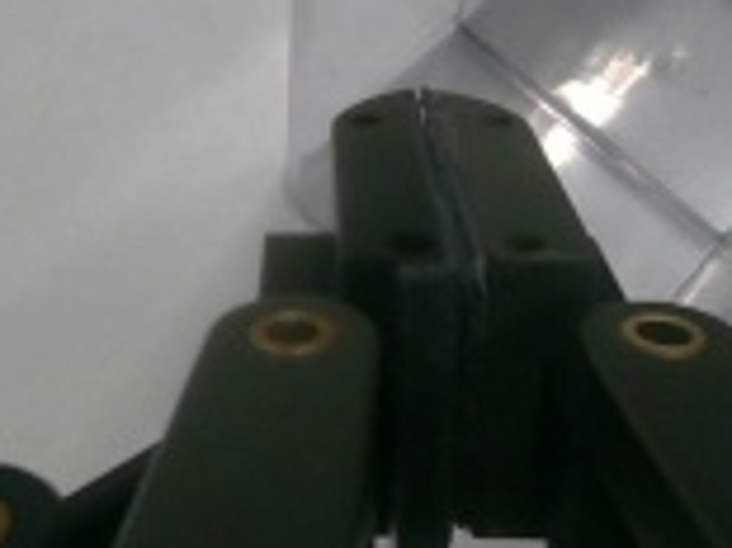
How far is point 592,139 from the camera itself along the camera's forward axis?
6.34 inches

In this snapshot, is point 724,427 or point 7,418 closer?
point 724,427

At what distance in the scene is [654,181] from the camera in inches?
6.22

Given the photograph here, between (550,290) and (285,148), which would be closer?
(550,290)

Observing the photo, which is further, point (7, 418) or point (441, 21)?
point (441, 21)

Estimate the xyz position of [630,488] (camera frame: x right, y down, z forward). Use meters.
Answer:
(0.019, 0.015, 0.072)

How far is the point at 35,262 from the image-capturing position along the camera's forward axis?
0.475 ft

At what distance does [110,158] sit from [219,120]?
0.02 m

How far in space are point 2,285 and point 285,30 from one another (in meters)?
0.06

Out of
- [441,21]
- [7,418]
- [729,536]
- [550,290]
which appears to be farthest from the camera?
[441,21]

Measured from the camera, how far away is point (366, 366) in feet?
0.26

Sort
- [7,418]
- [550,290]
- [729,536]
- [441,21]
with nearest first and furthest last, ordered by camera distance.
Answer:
[729,536] < [550,290] < [7,418] < [441,21]

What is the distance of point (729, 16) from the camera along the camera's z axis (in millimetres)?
172

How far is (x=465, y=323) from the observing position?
89 millimetres

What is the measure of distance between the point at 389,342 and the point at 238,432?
2.2 centimetres

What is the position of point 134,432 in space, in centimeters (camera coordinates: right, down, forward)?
(-3.1, 2.1, 13.7)

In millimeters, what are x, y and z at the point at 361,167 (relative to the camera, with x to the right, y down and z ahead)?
(0, -11, 106)

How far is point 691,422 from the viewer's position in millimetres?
73

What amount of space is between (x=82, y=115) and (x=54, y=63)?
11 mm

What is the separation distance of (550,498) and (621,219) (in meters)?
0.07

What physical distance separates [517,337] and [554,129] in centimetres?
8.0

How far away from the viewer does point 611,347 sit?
0.08 meters

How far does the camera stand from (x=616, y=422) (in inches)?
2.92
